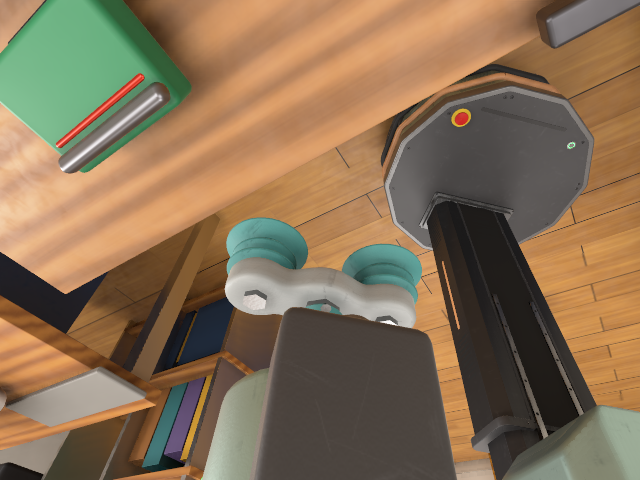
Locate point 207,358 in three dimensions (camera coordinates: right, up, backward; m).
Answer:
(-0.429, -0.452, -1.440)

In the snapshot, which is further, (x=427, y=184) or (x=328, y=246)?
(x=328, y=246)

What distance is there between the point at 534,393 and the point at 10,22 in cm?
90.1

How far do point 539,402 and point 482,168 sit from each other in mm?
624

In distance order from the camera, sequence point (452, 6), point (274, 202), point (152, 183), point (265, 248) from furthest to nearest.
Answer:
point (274, 202) → point (152, 183) → point (452, 6) → point (265, 248)

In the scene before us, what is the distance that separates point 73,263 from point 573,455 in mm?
740

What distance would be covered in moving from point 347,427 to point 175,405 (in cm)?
161.9

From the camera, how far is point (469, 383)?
740mm

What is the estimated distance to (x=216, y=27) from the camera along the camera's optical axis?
1.212 feet

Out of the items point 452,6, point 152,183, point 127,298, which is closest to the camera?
point 452,6

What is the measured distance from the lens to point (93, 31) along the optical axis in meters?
0.317

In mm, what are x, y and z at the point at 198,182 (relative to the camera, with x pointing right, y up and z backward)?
(-158, 75, -491)

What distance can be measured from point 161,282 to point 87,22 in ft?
5.589

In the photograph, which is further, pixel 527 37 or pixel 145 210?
pixel 145 210

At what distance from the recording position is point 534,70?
111.0 cm

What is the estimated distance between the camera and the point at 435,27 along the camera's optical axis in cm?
35.6

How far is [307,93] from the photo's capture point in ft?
1.329

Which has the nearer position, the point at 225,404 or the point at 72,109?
the point at 225,404

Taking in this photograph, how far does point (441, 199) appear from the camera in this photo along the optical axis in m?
1.103

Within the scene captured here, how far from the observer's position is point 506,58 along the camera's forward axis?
1.094m

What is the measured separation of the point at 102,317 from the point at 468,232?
1.992 m

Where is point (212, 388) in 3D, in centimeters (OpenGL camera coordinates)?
(-37.2, -51.4, -130.4)

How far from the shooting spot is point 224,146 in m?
0.454
